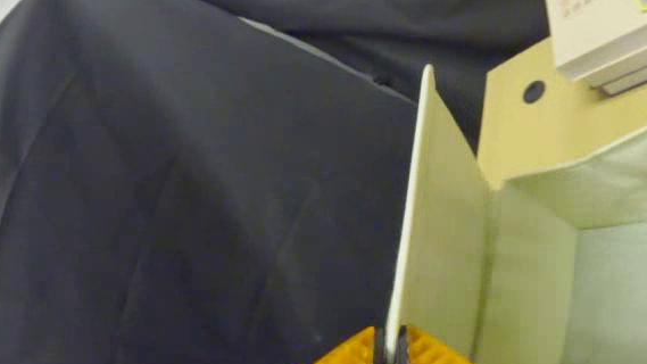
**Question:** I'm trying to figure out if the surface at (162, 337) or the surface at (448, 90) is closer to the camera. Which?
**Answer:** Of the surface at (162, 337) and the surface at (448, 90), the camera is closer to the surface at (162, 337).

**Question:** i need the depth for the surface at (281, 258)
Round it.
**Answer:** The camera is separated from the surface at (281, 258) by 0.95 metres.

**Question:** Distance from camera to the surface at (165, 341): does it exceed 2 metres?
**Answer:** No

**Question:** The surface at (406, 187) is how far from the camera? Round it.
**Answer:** Relative to the camera, the surface at (406, 187) sits at a depth of 1.04 metres.

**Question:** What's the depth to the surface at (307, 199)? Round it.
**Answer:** The z-distance from the camera to the surface at (307, 199) is 0.97 metres.

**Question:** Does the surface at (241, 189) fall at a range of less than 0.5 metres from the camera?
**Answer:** No

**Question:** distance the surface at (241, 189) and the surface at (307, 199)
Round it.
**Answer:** Between the surface at (241, 189) and the surface at (307, 199), the distance is 0.17 metres.

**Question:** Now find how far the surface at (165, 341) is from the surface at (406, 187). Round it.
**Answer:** Measured point to point, the surface at (406, 187) and the surface at (165, 341) are 0.82 metres apart.

